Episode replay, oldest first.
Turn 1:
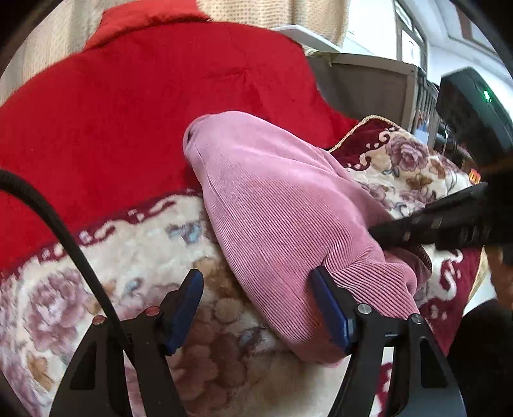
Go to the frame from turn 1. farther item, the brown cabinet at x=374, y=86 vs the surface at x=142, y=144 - The brown cabinet at x=374, y=86
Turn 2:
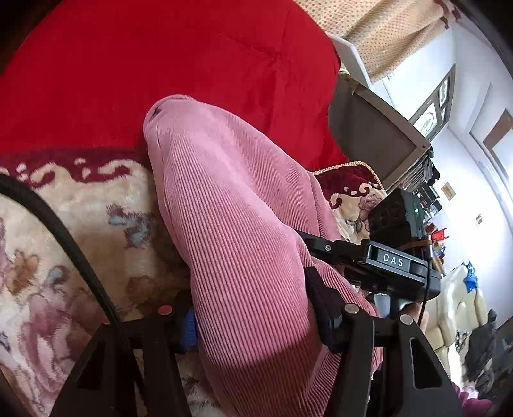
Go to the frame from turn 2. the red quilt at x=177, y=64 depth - 247 mm
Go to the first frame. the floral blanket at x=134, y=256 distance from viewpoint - 206 mm
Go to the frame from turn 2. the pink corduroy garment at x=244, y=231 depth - 99 mm
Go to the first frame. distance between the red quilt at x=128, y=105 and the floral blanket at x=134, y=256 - 356 mm
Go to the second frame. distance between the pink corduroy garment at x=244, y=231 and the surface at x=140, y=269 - 105 mm
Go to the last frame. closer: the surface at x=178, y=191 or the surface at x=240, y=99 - The surface at x=178, y=191
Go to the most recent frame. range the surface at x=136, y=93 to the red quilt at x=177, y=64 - 90 mm
